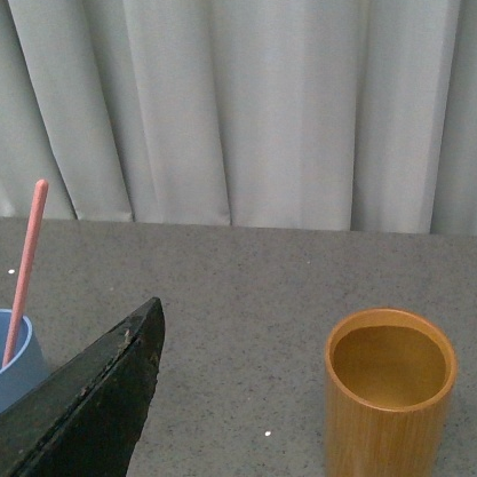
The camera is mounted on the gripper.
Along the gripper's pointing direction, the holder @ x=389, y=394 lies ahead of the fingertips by 149 mm.
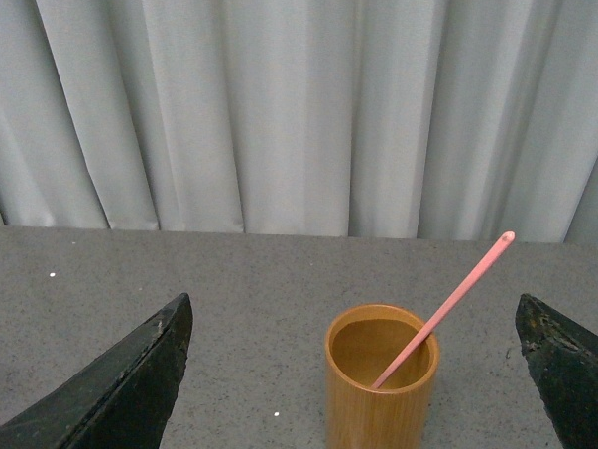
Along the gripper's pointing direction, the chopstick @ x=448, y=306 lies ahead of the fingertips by 131 mm.
